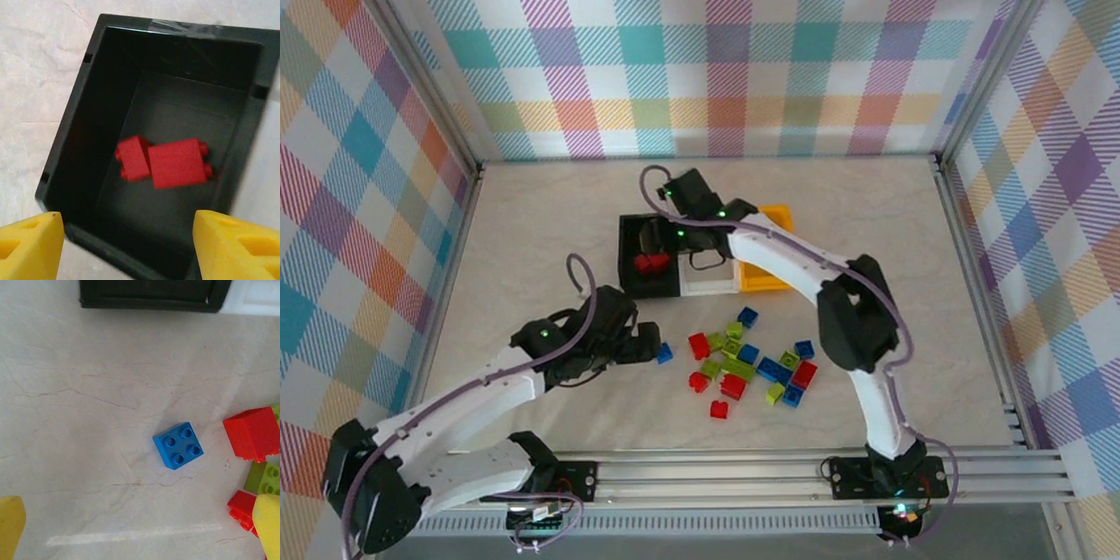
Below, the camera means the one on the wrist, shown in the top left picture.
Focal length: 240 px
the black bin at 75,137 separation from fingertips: 9.7 cm
